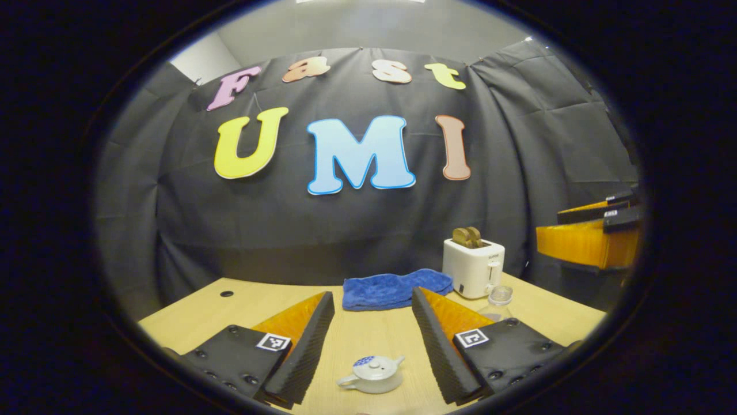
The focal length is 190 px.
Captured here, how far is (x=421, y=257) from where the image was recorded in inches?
24.80

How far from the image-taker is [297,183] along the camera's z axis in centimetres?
58.6

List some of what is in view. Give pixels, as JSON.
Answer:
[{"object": "water bottle", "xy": [500, 297]}]

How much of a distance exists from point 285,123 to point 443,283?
84.9 cm

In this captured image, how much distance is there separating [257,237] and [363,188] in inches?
16.79

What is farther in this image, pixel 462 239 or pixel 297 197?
pixel 297 197

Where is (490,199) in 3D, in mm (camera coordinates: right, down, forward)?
(532, -81, 662)

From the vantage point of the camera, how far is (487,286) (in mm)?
385

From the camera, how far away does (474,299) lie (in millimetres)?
407

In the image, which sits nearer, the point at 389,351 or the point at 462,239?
the point at 389,351

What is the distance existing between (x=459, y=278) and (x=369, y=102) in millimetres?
780

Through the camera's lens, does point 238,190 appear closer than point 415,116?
Yes

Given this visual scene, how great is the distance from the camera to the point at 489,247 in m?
0.415

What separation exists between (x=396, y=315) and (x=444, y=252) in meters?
0.302

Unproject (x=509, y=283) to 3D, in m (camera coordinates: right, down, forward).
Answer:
(0.469, 0.253, 0.434)

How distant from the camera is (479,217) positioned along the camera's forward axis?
0.657 metres

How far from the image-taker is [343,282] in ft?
2.003

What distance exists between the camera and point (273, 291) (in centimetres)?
54.1
